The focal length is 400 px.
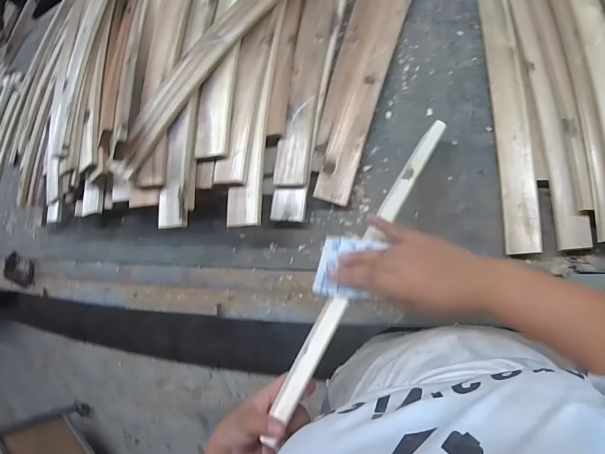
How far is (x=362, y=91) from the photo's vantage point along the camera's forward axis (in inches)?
22.30

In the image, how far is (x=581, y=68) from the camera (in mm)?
424

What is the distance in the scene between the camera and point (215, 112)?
0.537 meters

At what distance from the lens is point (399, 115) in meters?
0.576

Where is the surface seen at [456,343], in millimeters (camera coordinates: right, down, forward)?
(161, 124, 382)

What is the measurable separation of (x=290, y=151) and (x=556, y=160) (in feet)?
1.237

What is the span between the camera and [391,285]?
355mm

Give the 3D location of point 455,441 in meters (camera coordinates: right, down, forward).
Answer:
(0.083, 0.125, 0.191)

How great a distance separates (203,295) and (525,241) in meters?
0.501

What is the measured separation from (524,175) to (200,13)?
1.823 feet

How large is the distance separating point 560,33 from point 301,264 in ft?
1.743

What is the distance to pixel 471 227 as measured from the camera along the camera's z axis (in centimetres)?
51.3

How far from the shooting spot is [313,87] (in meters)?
0.574

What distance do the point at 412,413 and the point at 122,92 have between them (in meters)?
0.511

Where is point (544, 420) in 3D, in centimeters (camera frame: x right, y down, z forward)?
(13.1, 11.1, 17.2)

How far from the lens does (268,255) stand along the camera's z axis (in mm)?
606

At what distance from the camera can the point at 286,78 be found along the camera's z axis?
0.573 m
